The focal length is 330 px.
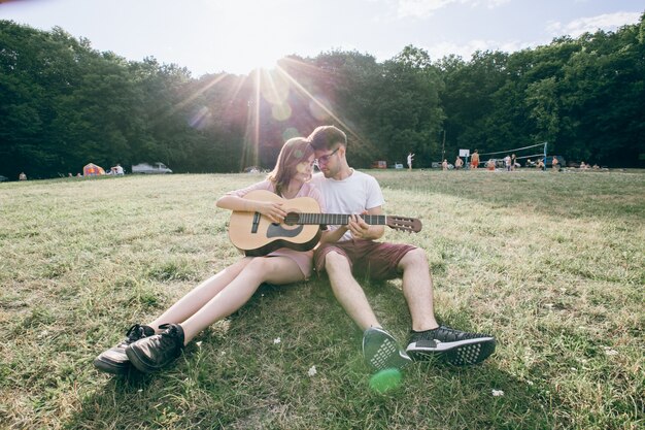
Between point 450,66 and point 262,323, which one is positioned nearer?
point 262,323

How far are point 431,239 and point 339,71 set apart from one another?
3931 cm

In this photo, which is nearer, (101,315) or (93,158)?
(101,315)

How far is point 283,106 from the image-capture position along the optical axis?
129 ft

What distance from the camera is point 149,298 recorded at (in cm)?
306

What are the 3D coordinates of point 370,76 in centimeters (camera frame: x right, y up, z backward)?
(606, 1748, -4131)

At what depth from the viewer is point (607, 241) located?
4.75m

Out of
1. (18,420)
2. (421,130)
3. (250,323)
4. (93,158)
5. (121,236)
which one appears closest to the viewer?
(18,420)

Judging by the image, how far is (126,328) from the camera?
8.70 ft

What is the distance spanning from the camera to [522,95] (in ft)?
150

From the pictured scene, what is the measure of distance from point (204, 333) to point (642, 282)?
4.32 metres

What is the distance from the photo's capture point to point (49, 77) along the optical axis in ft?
112

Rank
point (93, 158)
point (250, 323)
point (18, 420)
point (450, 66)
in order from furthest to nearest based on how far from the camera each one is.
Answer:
point (450, 66) → point (93, 158) → point (250, 323) → point (18, 420)

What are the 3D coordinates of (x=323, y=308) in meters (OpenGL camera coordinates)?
(0.00, -0.84, -2.93)

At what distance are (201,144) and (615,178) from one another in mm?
39029

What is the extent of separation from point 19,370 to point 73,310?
0.75m

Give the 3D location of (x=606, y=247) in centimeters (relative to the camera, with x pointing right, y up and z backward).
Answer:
(389, -45, -448)

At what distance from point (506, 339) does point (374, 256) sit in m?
1.24

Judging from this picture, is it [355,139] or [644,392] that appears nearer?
[644,392]

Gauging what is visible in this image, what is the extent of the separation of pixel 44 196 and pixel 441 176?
16.2 metres

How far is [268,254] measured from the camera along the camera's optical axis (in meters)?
3.04

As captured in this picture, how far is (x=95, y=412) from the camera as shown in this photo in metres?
1.87

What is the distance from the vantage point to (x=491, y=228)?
5.70m
